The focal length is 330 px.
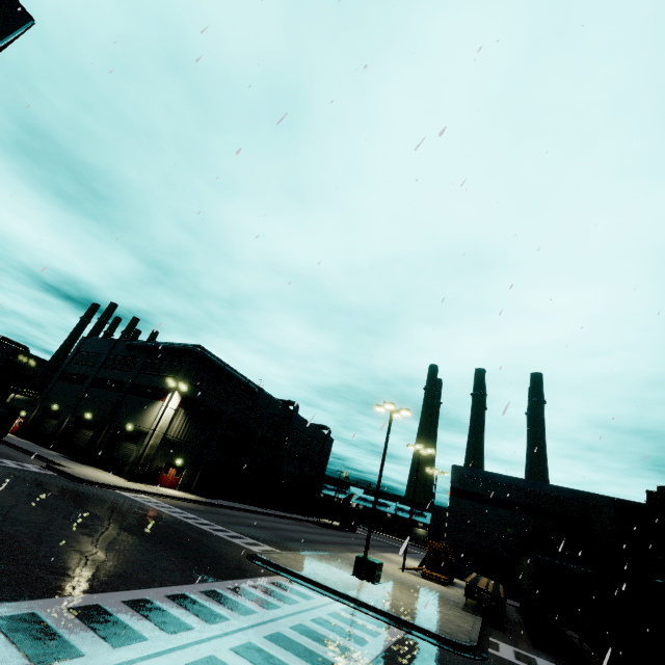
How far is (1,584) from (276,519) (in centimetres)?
3914

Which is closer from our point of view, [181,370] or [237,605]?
[237,605]

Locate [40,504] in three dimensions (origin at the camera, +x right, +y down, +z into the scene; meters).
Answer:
(-13.21, 7.77, 15.02)

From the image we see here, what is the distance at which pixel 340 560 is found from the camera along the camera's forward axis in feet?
75.3

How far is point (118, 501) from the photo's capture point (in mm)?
21547

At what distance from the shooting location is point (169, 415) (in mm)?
35062

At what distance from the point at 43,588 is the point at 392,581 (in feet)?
64.5

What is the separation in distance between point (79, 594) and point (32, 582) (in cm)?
112

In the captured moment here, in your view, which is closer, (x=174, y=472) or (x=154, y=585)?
(x=154, y=585)

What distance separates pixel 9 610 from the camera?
21.6ft

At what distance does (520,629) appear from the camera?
19.9 meters

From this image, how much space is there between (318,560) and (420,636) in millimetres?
9337

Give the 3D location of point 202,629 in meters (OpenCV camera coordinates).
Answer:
(-3.20, 7.28, 8.16)

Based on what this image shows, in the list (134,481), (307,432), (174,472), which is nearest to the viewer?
(134,481)

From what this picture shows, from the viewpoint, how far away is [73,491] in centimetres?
2008

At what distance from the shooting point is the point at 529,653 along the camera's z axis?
15.2m

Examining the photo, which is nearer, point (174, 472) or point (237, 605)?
point (237, 605)

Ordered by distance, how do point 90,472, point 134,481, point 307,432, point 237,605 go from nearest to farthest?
point 237,605 < point 90,472 < point 134,481 < point 307,432

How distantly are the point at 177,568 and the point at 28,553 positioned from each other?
4542 millimetres

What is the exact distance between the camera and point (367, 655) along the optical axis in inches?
377

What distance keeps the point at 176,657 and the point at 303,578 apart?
9971 millimetres

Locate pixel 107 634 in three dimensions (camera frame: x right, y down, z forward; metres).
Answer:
(-4.57, 6.14, 6.76)

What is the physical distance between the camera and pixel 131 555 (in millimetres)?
11945
